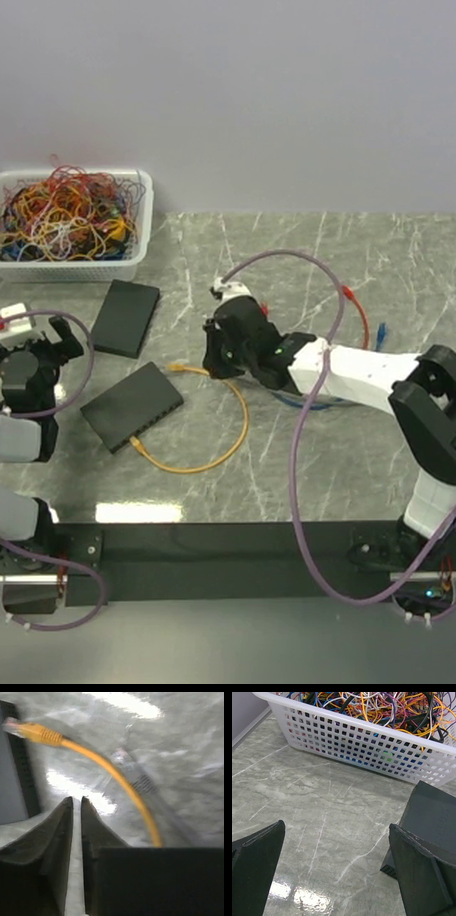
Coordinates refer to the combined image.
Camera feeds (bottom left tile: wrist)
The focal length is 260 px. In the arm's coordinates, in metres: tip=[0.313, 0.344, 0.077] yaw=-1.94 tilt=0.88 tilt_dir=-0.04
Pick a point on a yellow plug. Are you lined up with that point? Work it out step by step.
Yellow plug: at (31, 732)
Where the gripper would land if lowered straight down: (108, 790)
Gap right in the picture ≈ -0.052 m
Gap up in the picture ≈ 0.045 m
Picture right, in the arm's axes = (cos(yaw), sin(yaw)) = (cos(-1.94), sin(-1.94)) = (-0.361, -0.933)
Picture up, in the arm's axes = (-sin(yaw), cos(yaw)) = (0.933, -0.361)
Move = gap right × picture right + gap up × picture up = -0.052 × (-0.361, -0.933) + 0.045 × (0.933, -0.361) = (0.061, 0.032) m
Target = tip + move = (0.313, 0.344) + (0.061, 0.032) = (0.374, 0.376) m
Length of the move = √(0.061² + 0.032²) = 0.069 m
Lined up (within 0.02 m)? 0.069 ≥ 0.02, so no
